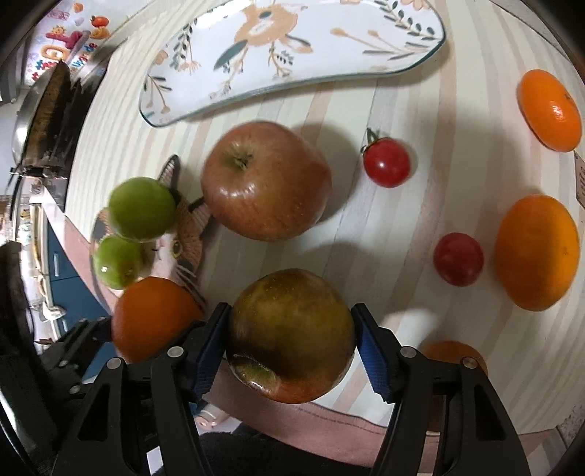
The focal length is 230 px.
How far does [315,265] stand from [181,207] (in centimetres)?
12.3

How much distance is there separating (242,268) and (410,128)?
0.148 metres

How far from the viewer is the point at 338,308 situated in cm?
10.1

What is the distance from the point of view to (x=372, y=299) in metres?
0.130

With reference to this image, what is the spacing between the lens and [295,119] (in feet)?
0.449

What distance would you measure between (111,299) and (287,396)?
0.295 meters

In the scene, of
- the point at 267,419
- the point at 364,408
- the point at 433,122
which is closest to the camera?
the point at 433,122

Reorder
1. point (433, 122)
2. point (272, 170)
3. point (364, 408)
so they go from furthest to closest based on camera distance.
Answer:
point (364, 408) → point (433, 122) → point (272, 170)

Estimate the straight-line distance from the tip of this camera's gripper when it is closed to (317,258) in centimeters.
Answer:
3.6

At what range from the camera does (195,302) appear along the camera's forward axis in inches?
6.28

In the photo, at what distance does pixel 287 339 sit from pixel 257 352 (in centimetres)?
1.4

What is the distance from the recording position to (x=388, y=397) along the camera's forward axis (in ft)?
0.200

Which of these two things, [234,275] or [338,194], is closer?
[338,194]

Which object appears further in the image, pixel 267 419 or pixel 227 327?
pixel 267 419

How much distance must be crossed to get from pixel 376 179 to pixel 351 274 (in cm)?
5.8

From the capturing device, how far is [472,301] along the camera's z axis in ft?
0.351

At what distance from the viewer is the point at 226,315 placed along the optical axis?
0.108 metres

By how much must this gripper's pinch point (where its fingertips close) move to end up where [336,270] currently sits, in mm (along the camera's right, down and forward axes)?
(27, -24, 7)

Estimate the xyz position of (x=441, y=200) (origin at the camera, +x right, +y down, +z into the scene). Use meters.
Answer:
(0.090, -0.029, 0.111)

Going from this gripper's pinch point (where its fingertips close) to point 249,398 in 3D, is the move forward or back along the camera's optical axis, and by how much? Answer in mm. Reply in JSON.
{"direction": "forward", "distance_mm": 38}

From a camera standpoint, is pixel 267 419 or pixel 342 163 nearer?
pixel 342 163

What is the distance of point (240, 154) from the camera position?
0.284 feet

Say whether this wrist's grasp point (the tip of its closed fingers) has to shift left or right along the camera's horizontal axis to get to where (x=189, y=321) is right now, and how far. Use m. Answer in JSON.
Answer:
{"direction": "left", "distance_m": 0.070}

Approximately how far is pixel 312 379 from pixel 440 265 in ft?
0.283

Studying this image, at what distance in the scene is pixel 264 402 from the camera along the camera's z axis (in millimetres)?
162

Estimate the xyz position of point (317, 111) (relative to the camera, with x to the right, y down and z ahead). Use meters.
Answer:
(0.018, -0.092, 0.131)

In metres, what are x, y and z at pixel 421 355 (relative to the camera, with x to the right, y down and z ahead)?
(0.050, 0.041, 0.069)
